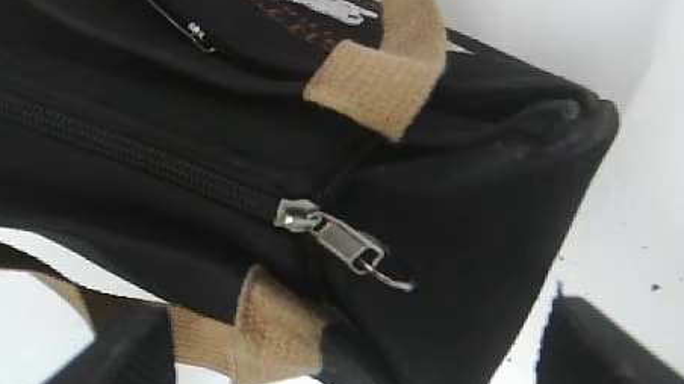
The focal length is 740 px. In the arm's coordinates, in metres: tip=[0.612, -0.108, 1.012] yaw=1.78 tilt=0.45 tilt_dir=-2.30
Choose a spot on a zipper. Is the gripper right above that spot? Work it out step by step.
Zipper: pixel (105, 142)
Spot straight below the gripper: (483, 230)
Gap right in the image: about -0.076 m
Gap up in the image: about 0.037 m
Image right, in the arm's axes = (cos(yaw), sin(yaw)) = (cos(1.78), sin(1.78)) = (-0.208, 0.978)
Image up, in the arm's axes = (-sin(yaw), cos(yaw)) = (-0.978, -0.208)
Move = gap right * image right + gap up * image up = -0.076 * (-0.208, 0.978) + 0.037 * (-0.978, -0.208) = (-0.020, -0.082) m
Target = tip + move = (0.612, -0.108) + (-0.020, -0.082) = (0.592, -0.190) m
Length of the move = sqrt((-0.020)^2 + (-0.082)^2) = 0.084 m
Lined up (within 0.02 m)? 0.084 >= 0.02, so no
